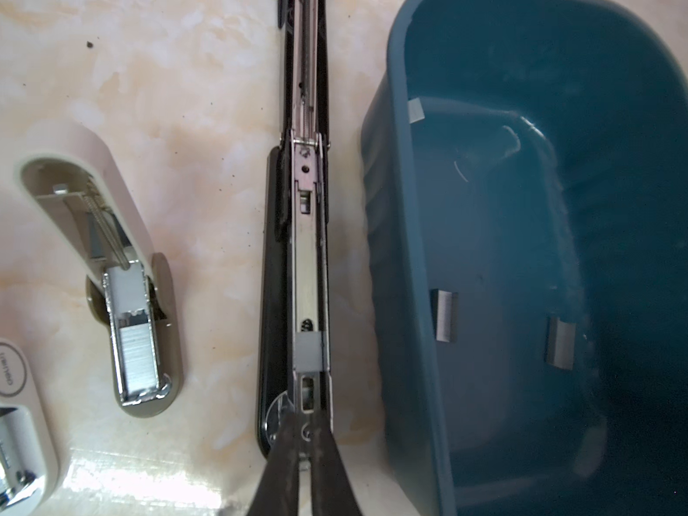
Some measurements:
**If the robot shifts sideways to the camera's left, does it go away from or toward the beige small stapler at column 132, row 325?
A: toward B: away from**
A

**Which piece, right or left, would the long black stapler at column 307, row 247 land in if the picture were sliced top to bottom at a point between the long black stapler at column 307, row 247 and the beige small stapler at column 132, row 325?
A: right B: left**
A

**If the long black stapler at column 307, row 247 slid steadily rightward across the picture while the staples at column 443, row 316 stayed put, would their side-to-side gap shrink at first?
A: no B: yes**
B

**If the gripper slid straight sideways into the staples at column 443, row 316, which side of the staples at column 443, row 316, as the camera sees it, would not take the hit, right or left?
A: left B: right**
B

